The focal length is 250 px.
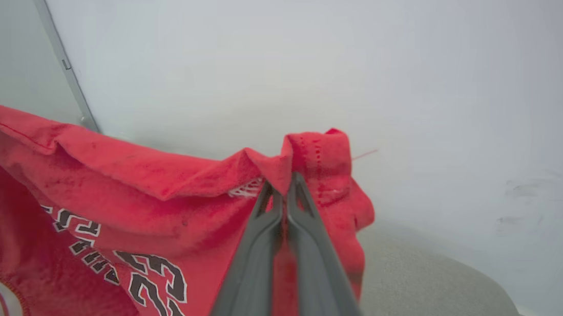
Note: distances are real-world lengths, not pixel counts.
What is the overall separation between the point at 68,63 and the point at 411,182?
116.3 centimetres

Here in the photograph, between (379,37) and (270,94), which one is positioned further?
(270,94)

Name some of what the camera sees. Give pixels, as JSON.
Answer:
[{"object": "garment", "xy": [108, 178]}]

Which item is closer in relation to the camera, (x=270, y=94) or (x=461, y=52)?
(x=461, y=52)

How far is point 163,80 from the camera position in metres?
0.747

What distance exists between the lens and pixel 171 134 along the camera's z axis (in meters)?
0.861

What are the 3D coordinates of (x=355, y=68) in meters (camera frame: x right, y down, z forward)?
(0.151, -0.182, 0.515)

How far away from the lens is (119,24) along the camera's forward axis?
70.4 centimetres

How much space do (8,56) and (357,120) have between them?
1019mm

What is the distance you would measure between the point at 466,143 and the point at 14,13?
123.0 centimetres

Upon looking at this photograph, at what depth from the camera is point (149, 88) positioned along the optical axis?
791 millimetres

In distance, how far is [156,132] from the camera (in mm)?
891

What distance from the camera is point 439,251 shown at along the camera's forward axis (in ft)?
2.151

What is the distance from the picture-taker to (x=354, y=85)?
53.3 centimetres

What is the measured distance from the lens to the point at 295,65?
1.841 feet

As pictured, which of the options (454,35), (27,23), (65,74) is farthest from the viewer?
(65,74)

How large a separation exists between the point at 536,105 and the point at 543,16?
0.144 m

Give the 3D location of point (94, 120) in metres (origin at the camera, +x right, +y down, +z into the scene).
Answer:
(-0.778, -0.157, 1.031)
